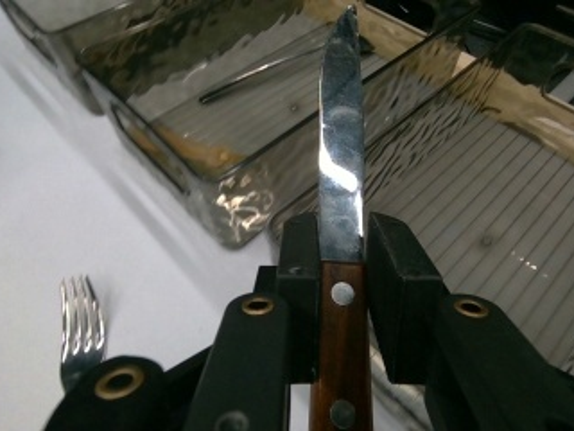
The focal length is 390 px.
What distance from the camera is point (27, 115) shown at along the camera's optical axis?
13.65 inches

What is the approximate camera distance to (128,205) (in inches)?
11.32

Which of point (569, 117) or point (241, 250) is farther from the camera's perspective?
point (569, 117)

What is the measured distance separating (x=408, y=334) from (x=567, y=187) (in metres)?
0.284

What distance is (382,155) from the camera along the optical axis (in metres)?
0.236

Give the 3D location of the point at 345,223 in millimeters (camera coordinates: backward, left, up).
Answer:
(-96, -14, -2)

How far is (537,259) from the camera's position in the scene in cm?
24.9

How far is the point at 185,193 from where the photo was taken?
0.247 metres

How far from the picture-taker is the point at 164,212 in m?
0.282

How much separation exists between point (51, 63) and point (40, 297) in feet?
0.693

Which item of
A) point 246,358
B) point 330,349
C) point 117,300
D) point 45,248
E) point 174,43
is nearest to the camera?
point 246,358

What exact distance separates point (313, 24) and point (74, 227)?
0.302m

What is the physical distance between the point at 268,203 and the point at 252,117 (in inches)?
4.42

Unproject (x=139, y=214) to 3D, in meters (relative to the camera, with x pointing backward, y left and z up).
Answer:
(-0.282, 0.105, 0.001)

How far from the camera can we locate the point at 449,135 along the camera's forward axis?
0.308m

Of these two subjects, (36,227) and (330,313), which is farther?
(36,227)

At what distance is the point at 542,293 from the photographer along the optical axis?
0.775ft
